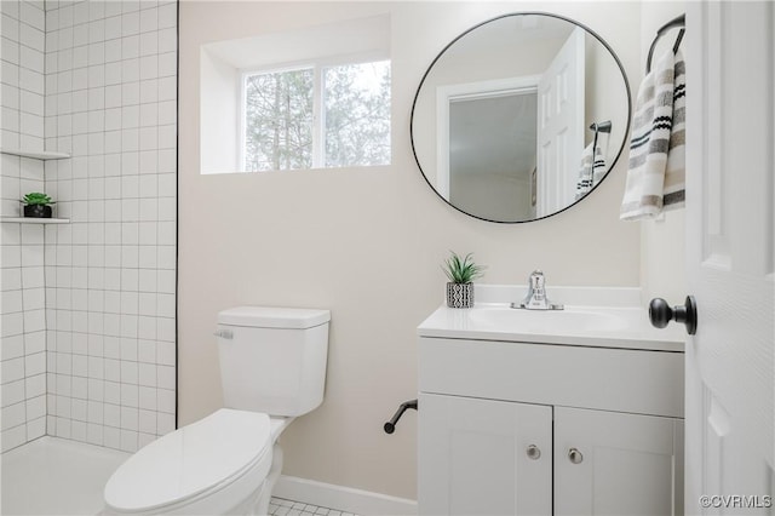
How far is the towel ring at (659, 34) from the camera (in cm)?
89.9
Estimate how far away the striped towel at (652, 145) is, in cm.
92.6
